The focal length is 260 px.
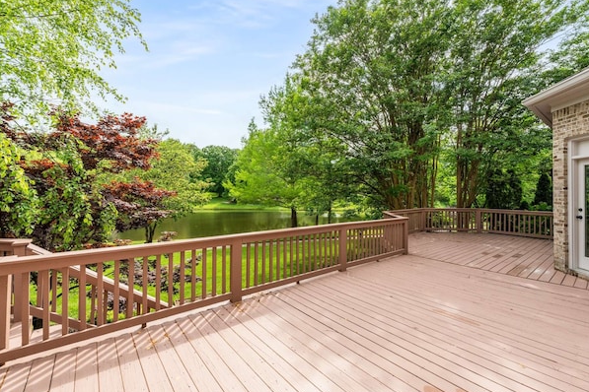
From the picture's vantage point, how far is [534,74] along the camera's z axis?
881 cm

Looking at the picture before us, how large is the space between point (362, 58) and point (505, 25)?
4.84m

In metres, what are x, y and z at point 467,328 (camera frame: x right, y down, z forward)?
(1.80, 1.38, 2.68)

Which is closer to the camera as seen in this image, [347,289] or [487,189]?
[347,289]

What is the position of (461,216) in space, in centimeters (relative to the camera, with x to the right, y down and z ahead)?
(601, 73, 932)

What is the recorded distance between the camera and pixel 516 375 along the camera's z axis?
1951mm

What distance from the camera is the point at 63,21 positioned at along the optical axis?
4406 mm

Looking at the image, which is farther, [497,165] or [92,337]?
[497,165]

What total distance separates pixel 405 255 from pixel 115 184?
7.09 metres

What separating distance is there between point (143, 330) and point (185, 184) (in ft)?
36.7

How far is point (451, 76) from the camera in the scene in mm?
8862

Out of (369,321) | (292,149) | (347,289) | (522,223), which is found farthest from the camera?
(292,149)

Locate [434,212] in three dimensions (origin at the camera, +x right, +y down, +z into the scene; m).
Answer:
(5.14, 0.60, 9.50)

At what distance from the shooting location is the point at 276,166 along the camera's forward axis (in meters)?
13.1

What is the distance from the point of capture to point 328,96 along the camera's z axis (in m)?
11.0

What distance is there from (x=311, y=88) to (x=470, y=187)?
787 cm

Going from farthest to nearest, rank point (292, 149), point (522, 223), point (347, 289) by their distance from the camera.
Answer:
point (292, 149) → point (522, 223) → point (347, 289)

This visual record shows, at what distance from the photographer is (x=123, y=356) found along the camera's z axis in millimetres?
2260

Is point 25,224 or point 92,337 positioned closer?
point 92,337

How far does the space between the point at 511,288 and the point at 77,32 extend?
8.21m

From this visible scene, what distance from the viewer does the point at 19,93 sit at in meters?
4.46

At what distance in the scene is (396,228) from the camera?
5902mm

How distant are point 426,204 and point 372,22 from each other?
7830 millimetres
